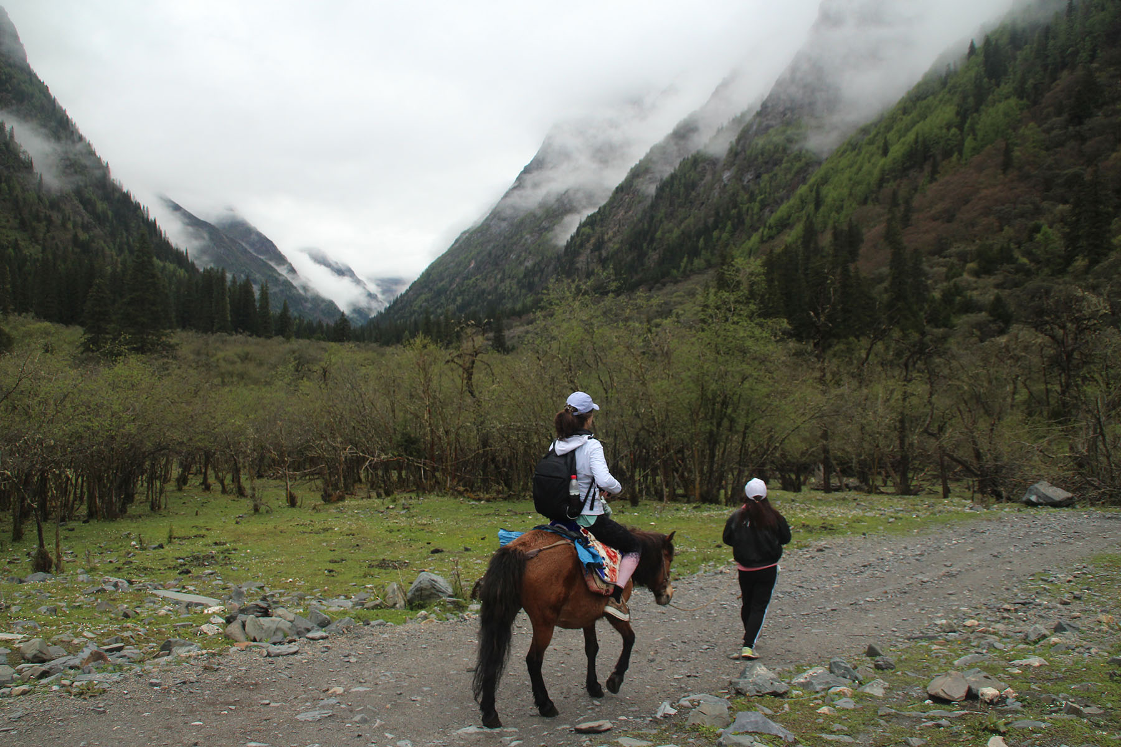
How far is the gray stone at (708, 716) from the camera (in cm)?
502.0
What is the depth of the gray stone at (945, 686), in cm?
509.4
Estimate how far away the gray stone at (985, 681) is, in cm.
511.7
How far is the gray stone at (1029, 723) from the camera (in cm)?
437.1
